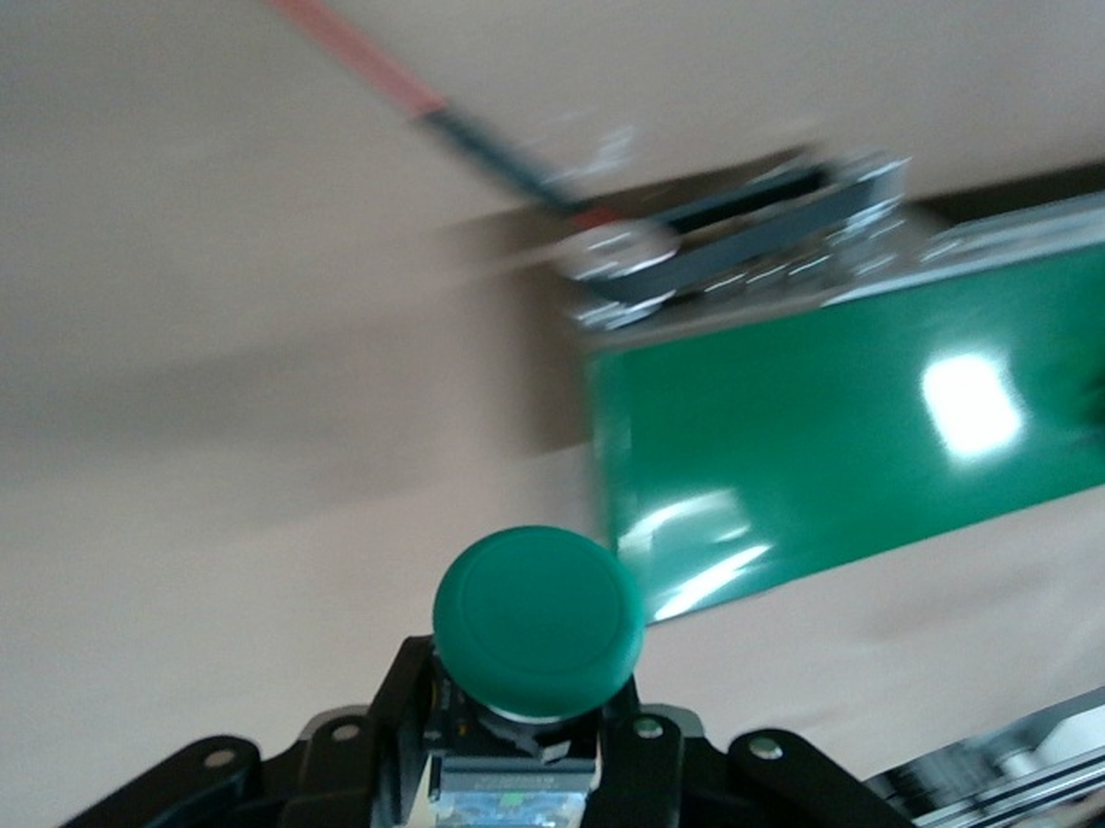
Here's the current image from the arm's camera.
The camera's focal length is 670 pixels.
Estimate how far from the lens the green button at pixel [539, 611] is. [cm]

11.8 cm

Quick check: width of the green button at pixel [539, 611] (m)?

0.037 m

